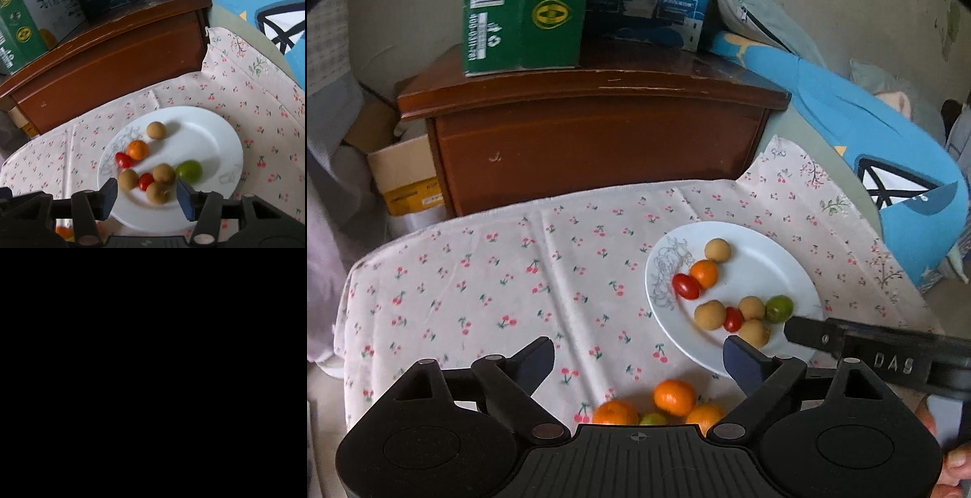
What margin of depth does the spot at (221, 105) have over the small orange at (138, 150)? Tell me briefly.
Approximately 4.8 cm.
At what distance from the camera does the green lime-like fruit at (189, 171) appear? Tell me briefly.
About 21.9 cm.
From the camera's point of view, is the spot at (279, 159) more than 11 cm away?
yes
Pick the nearer of the tan round fruit at (156, 130) and the spot at (263, 1). Answer in a sentence.
The spot at (263, 1) is closest.
